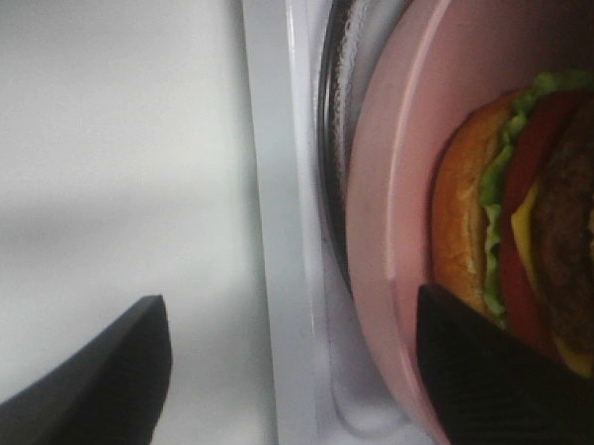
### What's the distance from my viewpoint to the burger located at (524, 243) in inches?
6.4 inches.

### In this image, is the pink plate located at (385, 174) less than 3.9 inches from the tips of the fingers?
Yes.

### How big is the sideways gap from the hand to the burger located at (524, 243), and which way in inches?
Right by 2.9 inches.

